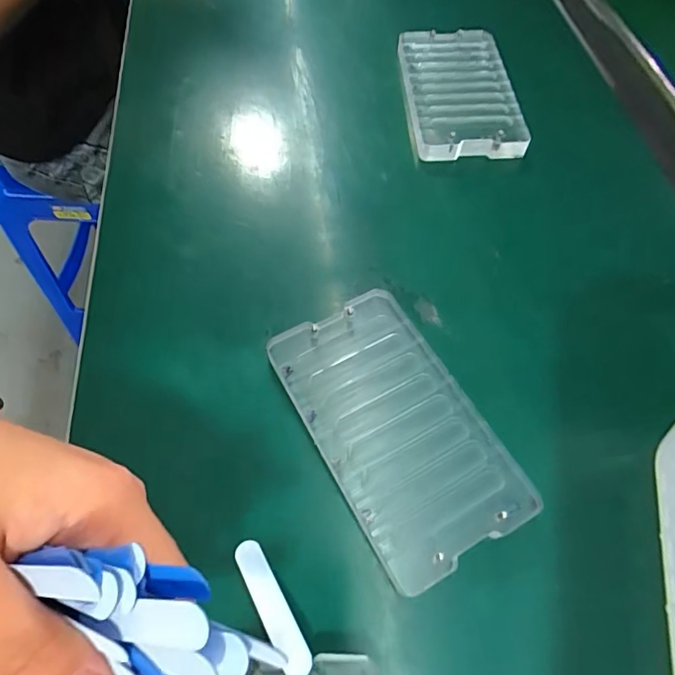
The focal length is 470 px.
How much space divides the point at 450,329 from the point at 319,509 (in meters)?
0.110

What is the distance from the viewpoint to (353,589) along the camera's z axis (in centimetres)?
18.1

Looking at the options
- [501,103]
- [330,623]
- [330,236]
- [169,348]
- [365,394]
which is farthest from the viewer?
[501,103]

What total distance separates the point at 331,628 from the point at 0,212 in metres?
0.842

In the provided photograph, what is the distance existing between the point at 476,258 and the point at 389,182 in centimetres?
7.6

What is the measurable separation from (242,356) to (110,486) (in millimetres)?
102

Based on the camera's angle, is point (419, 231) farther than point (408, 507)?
Yes

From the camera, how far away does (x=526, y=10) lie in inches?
17.19

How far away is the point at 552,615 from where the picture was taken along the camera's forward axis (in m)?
0.178

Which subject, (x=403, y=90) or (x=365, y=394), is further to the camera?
(x=403, y=90)

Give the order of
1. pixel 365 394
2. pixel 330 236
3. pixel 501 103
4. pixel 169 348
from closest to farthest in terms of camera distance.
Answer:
pixel 365 394 < pixel 169 348 < pixel 330 236 < pixel 501 103

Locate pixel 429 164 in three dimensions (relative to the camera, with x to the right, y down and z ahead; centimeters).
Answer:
(5.9, -11.1, 29.8)

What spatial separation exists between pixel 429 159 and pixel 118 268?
0.197m

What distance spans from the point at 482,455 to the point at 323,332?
0.090 m

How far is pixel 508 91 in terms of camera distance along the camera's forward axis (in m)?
0.313

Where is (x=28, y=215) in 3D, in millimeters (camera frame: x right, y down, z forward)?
(-492, -194, 740)

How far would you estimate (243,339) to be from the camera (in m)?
0.236

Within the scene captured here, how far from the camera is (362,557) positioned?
18.6cm

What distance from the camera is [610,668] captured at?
0.559 feet

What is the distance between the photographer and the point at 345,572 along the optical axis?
7.23 inches

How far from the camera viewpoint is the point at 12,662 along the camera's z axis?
0.109 metres

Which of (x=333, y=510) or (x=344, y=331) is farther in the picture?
(x=344, y=331)

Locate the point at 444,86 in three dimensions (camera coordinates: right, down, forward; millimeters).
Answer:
(74, -173, 321)
